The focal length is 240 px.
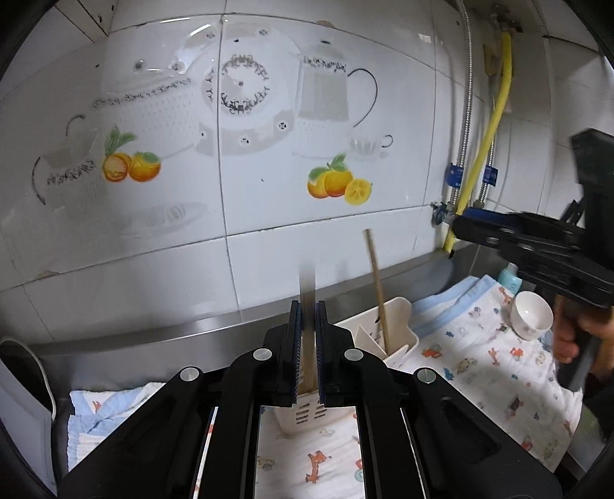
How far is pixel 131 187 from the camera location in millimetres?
179

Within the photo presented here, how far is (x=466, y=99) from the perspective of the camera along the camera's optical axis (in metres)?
0.268

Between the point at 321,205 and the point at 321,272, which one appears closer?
the point at 321,205

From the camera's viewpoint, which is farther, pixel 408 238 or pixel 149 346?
pixel 408 238

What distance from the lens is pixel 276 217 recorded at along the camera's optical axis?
272mm

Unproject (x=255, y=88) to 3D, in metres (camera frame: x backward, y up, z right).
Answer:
(-0.193, 0.160, -0.054)

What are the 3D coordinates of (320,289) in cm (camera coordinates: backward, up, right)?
(-35.2, -6.2, 1.7)

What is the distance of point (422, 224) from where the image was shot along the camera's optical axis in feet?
1.343

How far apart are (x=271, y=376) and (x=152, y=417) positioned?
4.3 cm

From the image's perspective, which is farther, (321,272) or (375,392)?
(321,272)

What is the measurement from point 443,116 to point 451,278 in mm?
393

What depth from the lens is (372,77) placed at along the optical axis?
9.33 inches

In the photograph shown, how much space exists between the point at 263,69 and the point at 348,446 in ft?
1.482

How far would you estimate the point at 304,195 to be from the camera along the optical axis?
0.903 ft

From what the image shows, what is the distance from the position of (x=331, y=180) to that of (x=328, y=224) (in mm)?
59

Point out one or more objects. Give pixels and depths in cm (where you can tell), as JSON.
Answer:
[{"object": "blurry wooden chopstick", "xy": [307, 291]}, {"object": "white utensil holder", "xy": [399, 338], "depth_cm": 29.0}, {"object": "printed cloth", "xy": [479, 357], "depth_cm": 32.8}]

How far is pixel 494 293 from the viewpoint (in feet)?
1.415

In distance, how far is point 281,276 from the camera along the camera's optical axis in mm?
312
